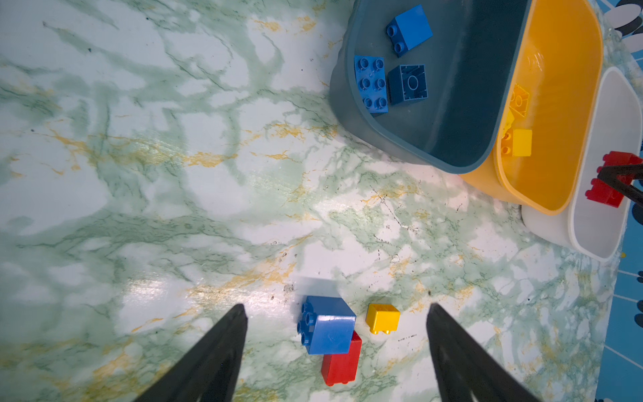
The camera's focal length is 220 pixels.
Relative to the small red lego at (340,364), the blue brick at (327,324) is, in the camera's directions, 1 centimetre to the left, 5 centimetres up and 3 centimetres back.
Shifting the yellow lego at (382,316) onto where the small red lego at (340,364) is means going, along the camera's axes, 5 centimetres to the left, 3 centimetres down and 2 centimetres back.
